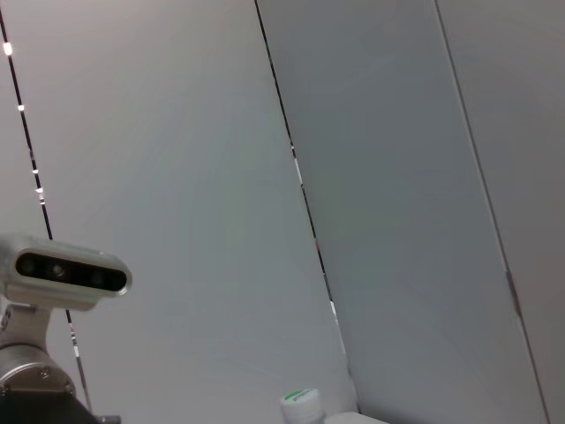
Question: So how far is the surface at column 9, row 26 from the surface at column 413, row 73?
Answer: Taking depth into account, the surface at column 9, row 26 and the surface at column 413, row 73 are 57.1 cm apart.

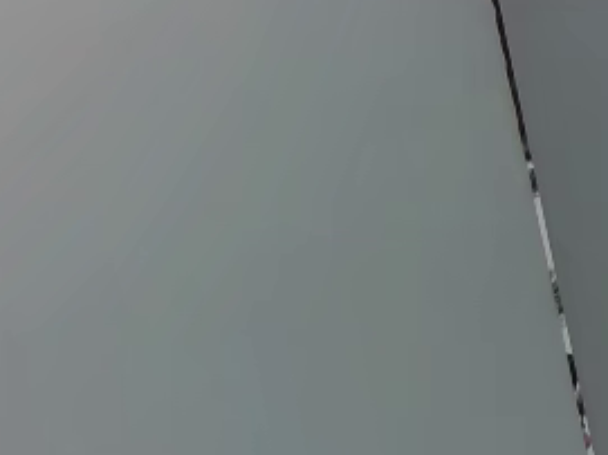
Question: So how far is the surface at column 158, row 171 from the surface at column 167, row 146?
Answer: Taking depth into account, the surface at column 158, row 171 and the surface at column 167, row 146 are 1.6 cm apart.

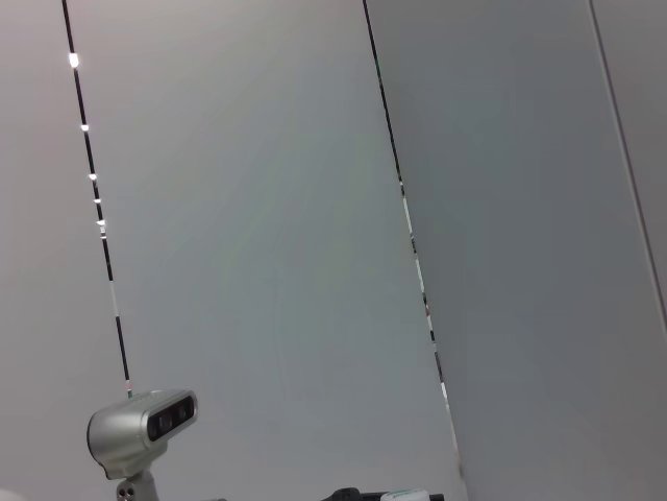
Question: So how far is the surface at column 500, row 140 from the surface at column 497, row 439?
Answer: Taking depth into account, the surface at column 500, row 140 and the surface at column 497, row 439 are 36.2 cm apart.

